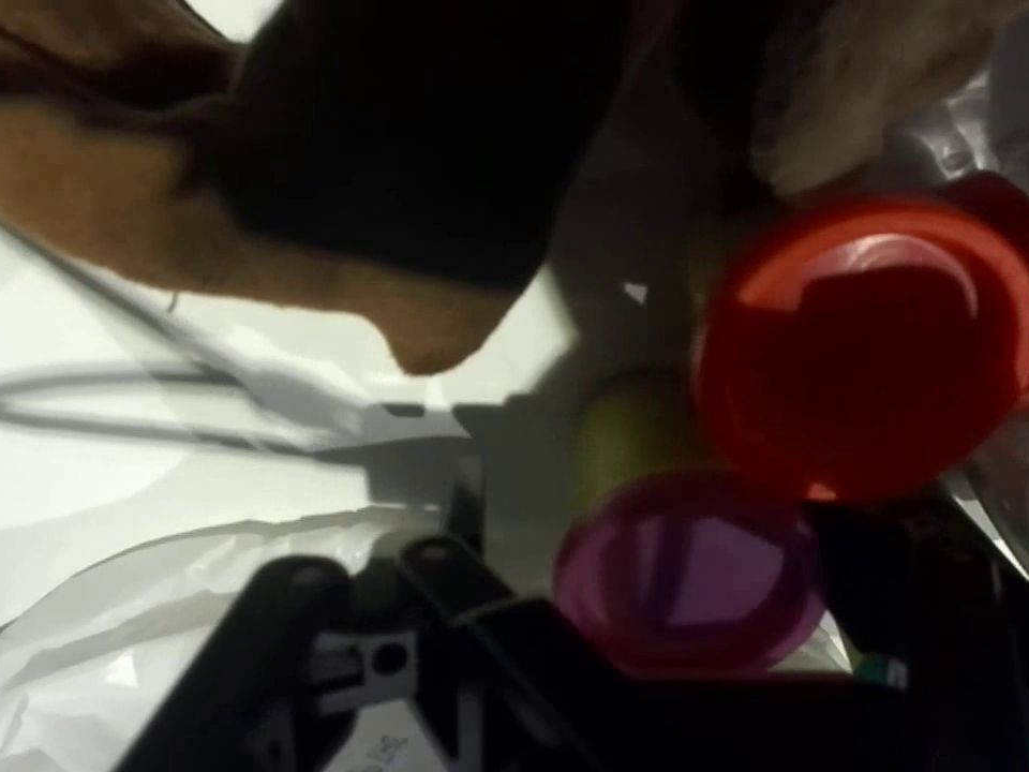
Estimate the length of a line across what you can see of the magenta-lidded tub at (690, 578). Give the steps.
Physical span: about 4.6 cm
Edges: (554, 575), (820, 568)
Apparent span = sqrt((820 - 554)^2 + (575 - 568)^2) = 266 px
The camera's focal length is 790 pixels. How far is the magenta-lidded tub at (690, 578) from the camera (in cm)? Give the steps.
Distance from the camera = focal length * physical span / apparent span = 790 * 4.6 / 266 = 13.7 cm
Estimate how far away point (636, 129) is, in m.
0.16
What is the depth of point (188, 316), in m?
0.18
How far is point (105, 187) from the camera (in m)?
0.12
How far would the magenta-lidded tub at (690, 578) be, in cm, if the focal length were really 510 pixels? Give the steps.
Distance from the camera = focal length * physical span / apparent span = 510 * 4.6 / 266 = 8.8 cm
